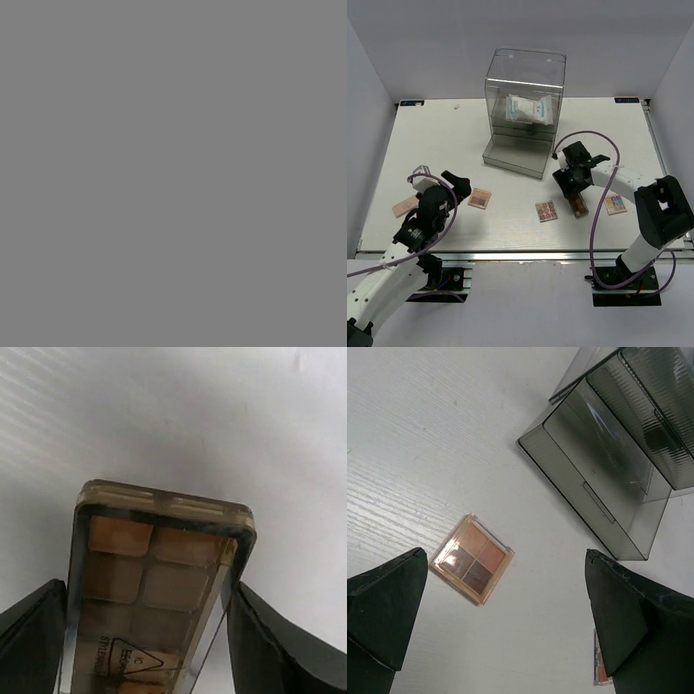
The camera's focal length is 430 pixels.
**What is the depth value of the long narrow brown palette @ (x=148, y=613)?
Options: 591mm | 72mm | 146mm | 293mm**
146mm

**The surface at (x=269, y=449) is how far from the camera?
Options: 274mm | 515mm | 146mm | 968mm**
146mm

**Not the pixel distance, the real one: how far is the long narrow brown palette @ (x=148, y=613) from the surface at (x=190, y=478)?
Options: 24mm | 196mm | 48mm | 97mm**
48mm

